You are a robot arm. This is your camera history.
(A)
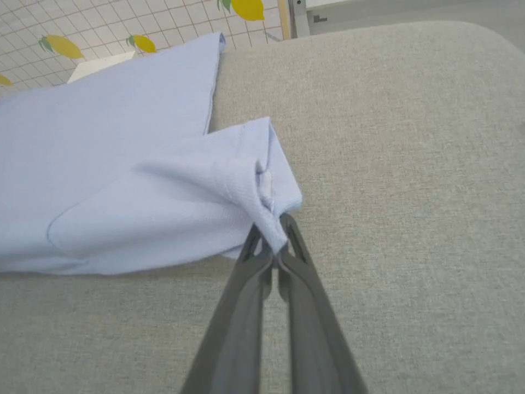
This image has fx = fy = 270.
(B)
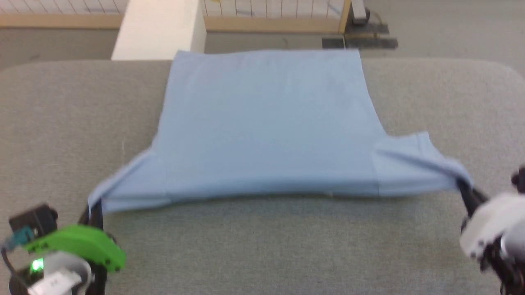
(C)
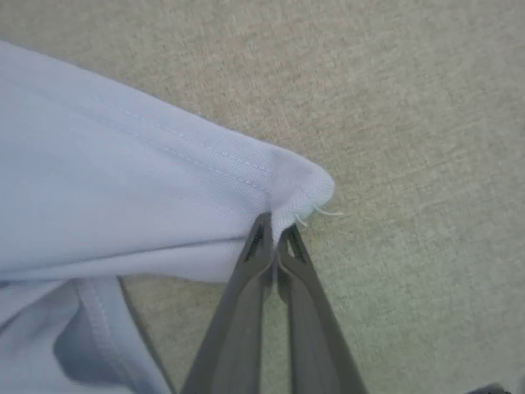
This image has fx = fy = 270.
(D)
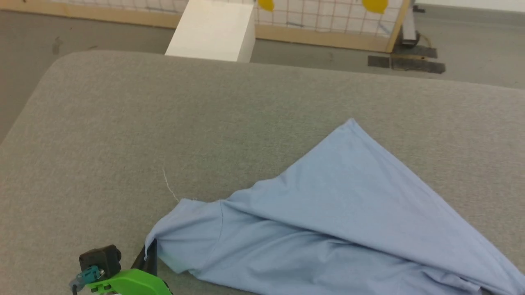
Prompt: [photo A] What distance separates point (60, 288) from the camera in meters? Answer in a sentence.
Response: I'd say 0.210 metres.

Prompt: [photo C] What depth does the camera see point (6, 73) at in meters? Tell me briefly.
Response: 0.099 metres from the camera.

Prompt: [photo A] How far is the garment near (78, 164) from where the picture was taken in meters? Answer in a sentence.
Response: It's about 0.250 metres away.

